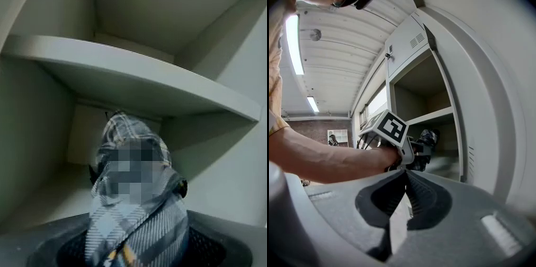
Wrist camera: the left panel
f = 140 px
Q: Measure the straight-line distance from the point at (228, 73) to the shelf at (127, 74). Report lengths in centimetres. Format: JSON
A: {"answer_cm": 20.7}
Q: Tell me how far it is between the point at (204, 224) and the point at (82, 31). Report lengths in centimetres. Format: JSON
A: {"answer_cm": 38.2}
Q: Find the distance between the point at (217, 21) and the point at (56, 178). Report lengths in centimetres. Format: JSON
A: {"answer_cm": 51.6}
